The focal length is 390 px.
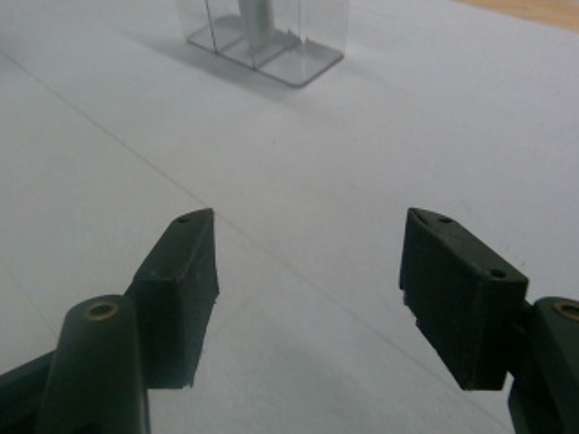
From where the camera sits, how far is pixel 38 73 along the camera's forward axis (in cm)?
30.6

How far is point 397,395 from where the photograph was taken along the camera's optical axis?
0.15 m

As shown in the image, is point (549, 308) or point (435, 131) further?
point (435, 131)

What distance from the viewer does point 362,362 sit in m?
0.16

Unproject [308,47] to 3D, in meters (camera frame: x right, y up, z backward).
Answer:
(0.013, 0.116, -0.269)

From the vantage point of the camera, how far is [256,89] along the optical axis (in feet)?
0.91

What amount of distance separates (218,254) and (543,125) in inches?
8.30

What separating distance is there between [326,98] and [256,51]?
6.6 centimetres

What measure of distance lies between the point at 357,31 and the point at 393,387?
0.28m

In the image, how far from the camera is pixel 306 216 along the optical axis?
205 mm

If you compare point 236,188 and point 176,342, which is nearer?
point 176,342

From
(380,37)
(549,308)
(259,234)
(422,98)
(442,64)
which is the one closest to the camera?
(549,308)

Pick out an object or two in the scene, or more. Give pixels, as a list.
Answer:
- clear box [263,35]

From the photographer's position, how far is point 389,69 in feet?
0.94

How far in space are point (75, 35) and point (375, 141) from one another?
0.962ft

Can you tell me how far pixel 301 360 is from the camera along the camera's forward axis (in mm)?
160

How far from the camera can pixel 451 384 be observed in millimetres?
153

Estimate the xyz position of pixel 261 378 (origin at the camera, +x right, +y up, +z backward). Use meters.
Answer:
(-0.011, -0.064, -0.156)
